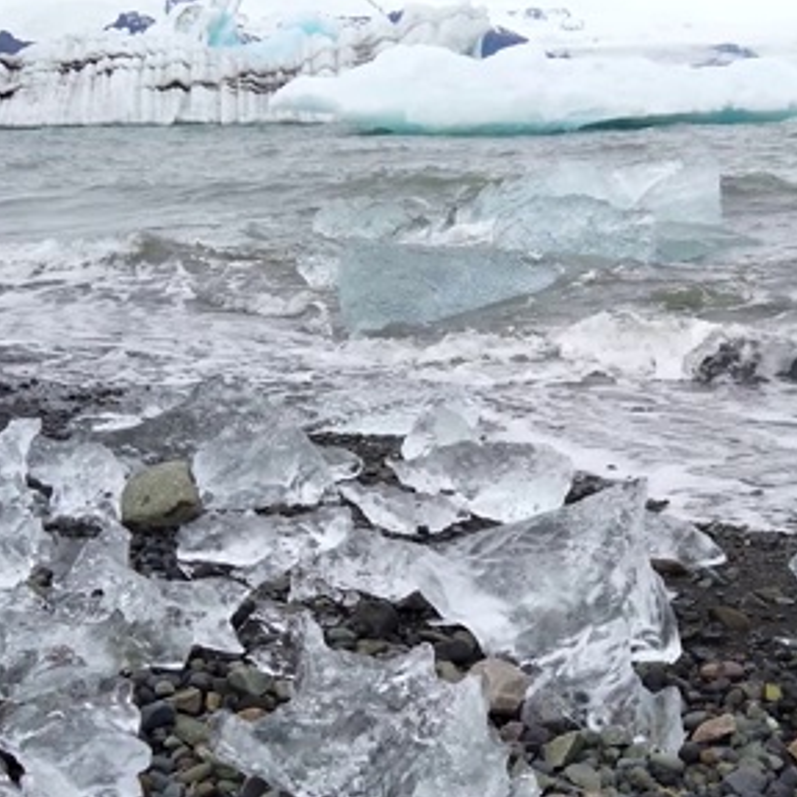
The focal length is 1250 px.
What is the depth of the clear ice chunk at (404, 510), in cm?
335.0
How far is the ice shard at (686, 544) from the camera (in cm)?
301.2
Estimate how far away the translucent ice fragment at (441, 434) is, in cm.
393.8
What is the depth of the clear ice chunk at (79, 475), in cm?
340.8
